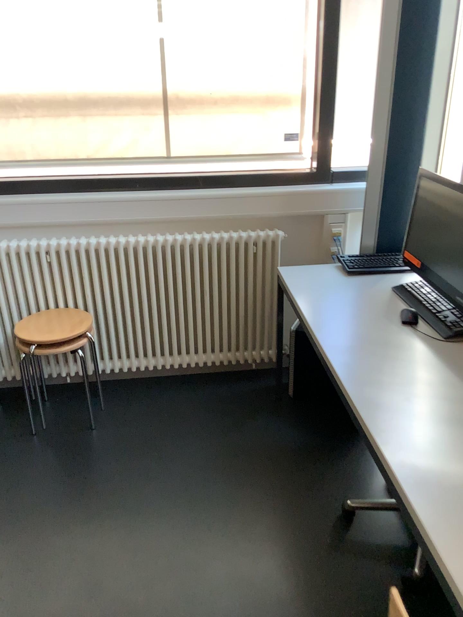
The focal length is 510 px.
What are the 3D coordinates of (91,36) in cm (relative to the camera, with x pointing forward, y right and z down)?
(243, -66, -126)

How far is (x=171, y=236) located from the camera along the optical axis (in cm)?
258

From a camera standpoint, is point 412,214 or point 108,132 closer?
point 412,214

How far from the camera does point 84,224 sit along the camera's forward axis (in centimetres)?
254

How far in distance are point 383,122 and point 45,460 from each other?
210 centimetres

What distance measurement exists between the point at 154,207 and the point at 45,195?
513 millimetres

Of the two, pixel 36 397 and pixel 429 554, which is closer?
pixel 429 554

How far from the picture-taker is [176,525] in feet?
6.34

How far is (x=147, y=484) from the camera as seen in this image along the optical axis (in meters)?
2.13

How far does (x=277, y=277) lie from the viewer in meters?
2.65

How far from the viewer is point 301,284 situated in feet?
7.29

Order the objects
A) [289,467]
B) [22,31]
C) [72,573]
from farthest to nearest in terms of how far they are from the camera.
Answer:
[22,31] → [289,467] → [72,573]

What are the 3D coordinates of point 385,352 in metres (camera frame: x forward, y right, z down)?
(1.67, 0.51, 0.16)

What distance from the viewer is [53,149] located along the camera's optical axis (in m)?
2.60

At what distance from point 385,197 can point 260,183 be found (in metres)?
0.61

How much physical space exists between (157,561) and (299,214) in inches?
66.8

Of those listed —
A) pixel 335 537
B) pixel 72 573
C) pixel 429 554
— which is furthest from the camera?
pixel 335 537

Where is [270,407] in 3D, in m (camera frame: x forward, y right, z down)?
(2.63, 0.20, 0.54)

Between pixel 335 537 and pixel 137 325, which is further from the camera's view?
pixel 137 325

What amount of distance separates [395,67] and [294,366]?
4.78 feet

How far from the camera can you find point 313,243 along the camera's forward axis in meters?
2.71

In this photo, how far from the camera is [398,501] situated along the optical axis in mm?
1132

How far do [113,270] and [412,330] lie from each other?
1.49 m
